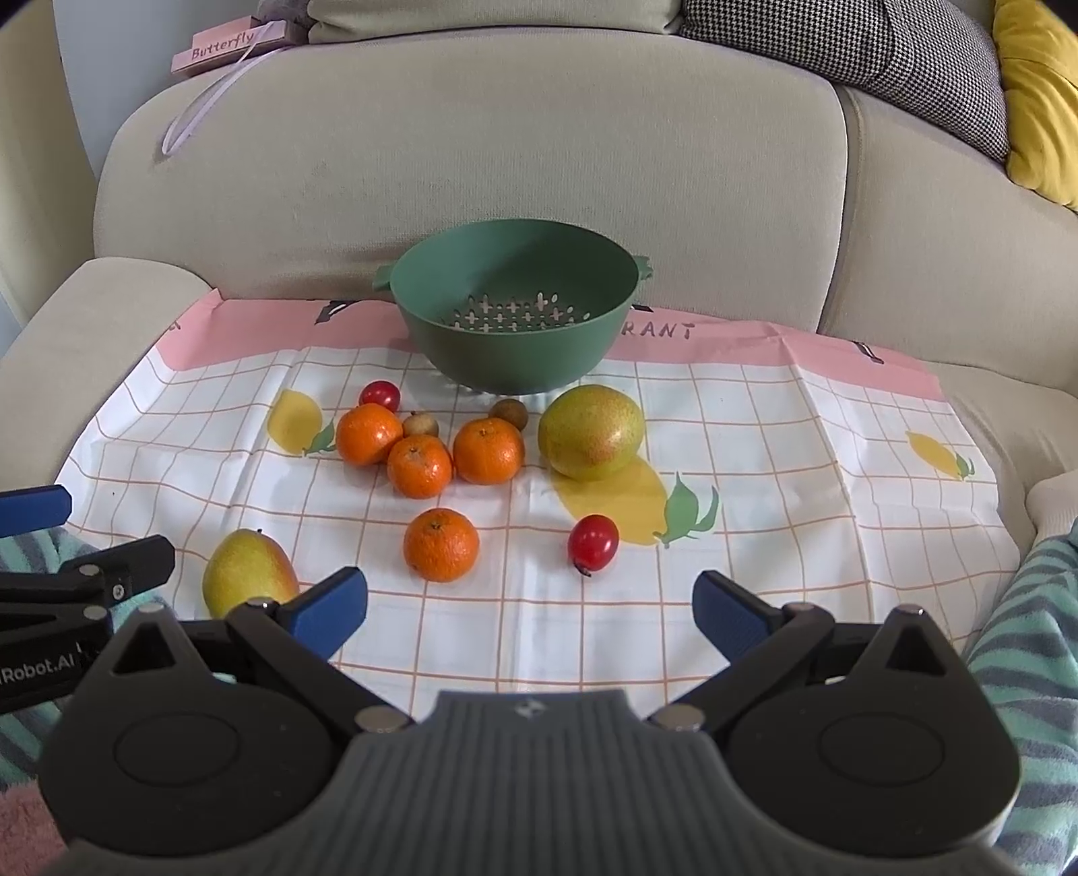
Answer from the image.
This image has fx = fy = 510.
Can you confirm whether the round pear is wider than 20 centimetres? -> no
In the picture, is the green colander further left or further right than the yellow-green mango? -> right
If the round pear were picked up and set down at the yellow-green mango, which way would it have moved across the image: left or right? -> left
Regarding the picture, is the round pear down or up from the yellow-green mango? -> up
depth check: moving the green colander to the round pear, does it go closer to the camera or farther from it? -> closer
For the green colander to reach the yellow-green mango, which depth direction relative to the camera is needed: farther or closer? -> closer
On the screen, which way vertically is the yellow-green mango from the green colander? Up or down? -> down
